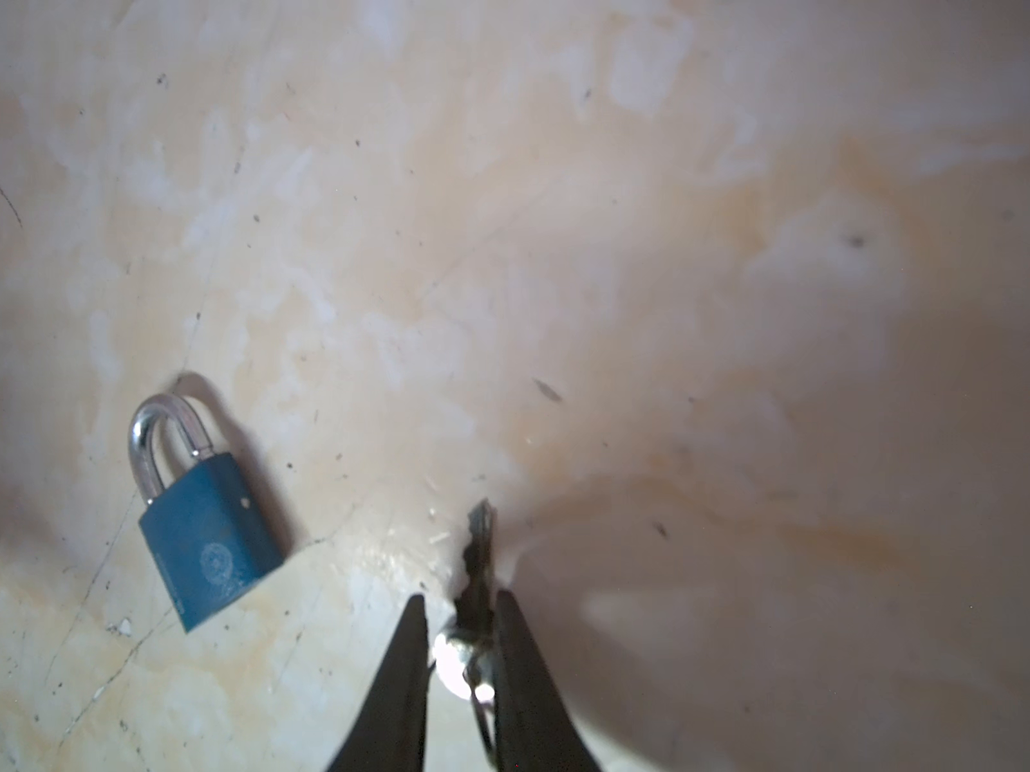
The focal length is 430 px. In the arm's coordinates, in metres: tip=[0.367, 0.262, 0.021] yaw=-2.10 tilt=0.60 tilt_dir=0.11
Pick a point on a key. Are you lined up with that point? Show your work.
Key: pixel (479, 558)
Going straight down, the gripper lands at: (464, 603)
Offset right in the image ≈ 0.004 m
Offset up in the image ≈ 0.011 m
Image right, in the arm's axes = (cos(yaw), sin(yaw)) = (cos(-2.10), sin(-2.10)) = (-0.505, -0.863)
Image up, in the arm's axes = (-sin(yaw), cos(yaw)) = (0.863, -0.505)
Move = offset right × image right + offset up × image up = 0.004 × (-0.505, -0.863) + 0.011 × (0.863, -0.505) = (0.007, -0.009) m
Goal = tip + move = (0.367, 0.262) + (0.007, -0.009) = (0.374, 0.253) m
Length of the move = √(0.007² + (-0.009)²) = 0.011 m
Lined up (within 0.02 m)? 0.011 < 0.02, so yes
